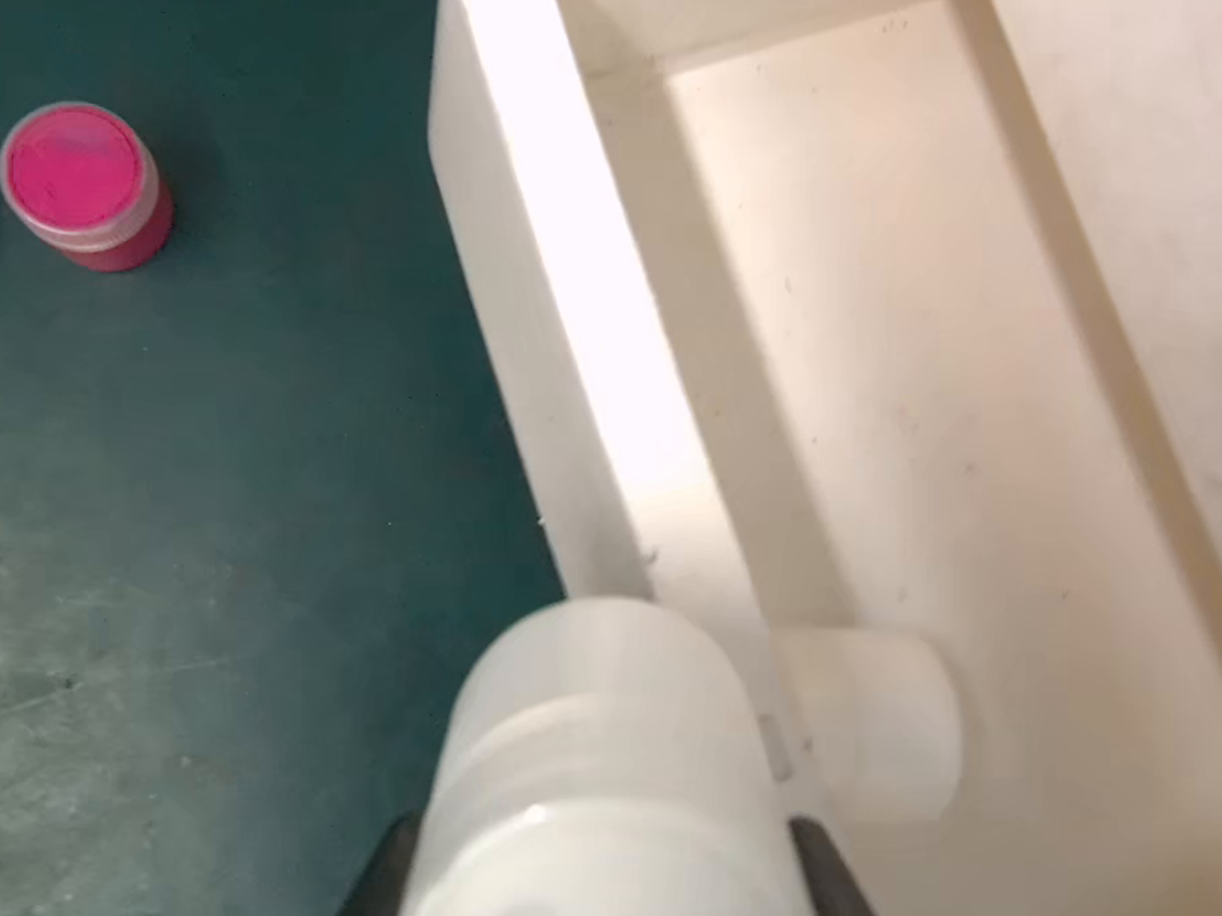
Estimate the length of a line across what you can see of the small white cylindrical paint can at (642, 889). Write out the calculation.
Physical size ≈ 3.0 cm
Edge pixels: (404, 889), (806, 889)
Size in the image = 806 - 404 = 402 px
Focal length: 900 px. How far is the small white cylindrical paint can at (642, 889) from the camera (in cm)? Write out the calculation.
Distance = focal length × physical size / size in the image = 900 × 3.0 / 402 = 6.7 cm
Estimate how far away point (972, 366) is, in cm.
20.9
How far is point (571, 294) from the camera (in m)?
0.128
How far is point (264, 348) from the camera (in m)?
0.270
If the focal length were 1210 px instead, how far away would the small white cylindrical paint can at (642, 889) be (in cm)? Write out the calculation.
Distance = focal length × physical size / size in the image = 1210 × 3.0 / 402 = 9.0 cm
